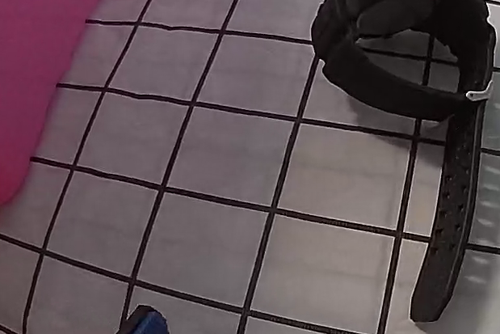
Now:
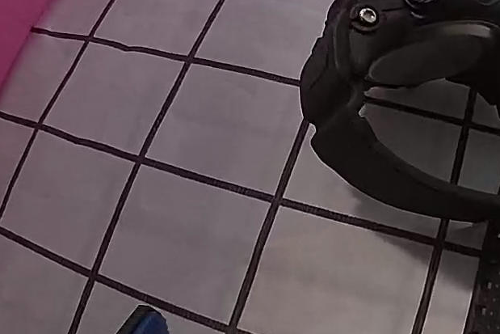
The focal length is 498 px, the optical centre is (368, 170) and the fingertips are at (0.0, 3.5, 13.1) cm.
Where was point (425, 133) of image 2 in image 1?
[401, 64]
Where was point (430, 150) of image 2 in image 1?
[405, 72]
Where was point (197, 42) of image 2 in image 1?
[226, 20]
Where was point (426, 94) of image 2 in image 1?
[399, 42]
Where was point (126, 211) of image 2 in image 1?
[185, 140]
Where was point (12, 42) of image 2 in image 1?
[71, 31]
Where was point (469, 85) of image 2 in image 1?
[429, 32]
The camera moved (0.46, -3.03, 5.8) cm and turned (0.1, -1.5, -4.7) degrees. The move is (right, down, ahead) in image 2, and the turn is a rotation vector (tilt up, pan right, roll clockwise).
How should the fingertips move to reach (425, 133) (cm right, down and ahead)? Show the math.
Match in image 1: (401, 64)
Lens distortion: small
With the camera's turn undone = (401, 64) rotated by (-0.1, 1.5, 4.7) degrees = (423, 68)
Shift in y = 68 − 133 = -65 px
Pixels from centre = 68 − 170 = -102 px
Depth = (focal length × move down − pixels from centre × move ahead) / shift = (498 × (-3.03) − (-102) × 5.8) / (-65) = (-1508.94 − (-591.6)) / (-65) = -917.34 / (-65) = 14.1 cm
Right of the camera = (x − centre x) × depth / focal length = (425 − 368) × 14.1 / 498 = 1.6 cm
Down from the camera = (y − centre y) × depth / focal length = (133 − 170) × 14.1 / 498 = -1.0 cm
From the fingertips = (right, down, depth) − fingertips = (1.6, -1.0, 14.1) − (0.0, 3.5, 13.1) = (1.6, -4.5, 1.0) cm
Between the fingers? no
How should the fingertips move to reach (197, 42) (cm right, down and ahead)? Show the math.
Match in image 1: (226, 20)
Lens distortion: large, but it mostly cancels out here
With the camera's turn undone = (226, 20) rotated by (-0.1, 1.5, 4.7) degrees = (253, 11)
Shift in x = 253 − 197 = 56 px
Pixels from centre = 253 − 368 = -115 px
Depth = (focal length × move right − pixels from centre × move ahead) / shift = (498 × 0.46 − (-115) × 5.8) / 56 = (229.08 − (-667)) / 56 = 896.08 / 56 = 16.0 cm
Right of the camera ≈ -5.9 cm
Down from the camera ≈ -4.4 cm
From the fingertips = (right, down, depth) − fingertips = (-5.9, -4.4, 16.0) − (0.0, 3.5, 13.1) = (-5.9, -7.9, 2.9) cm
Between the fingers? no
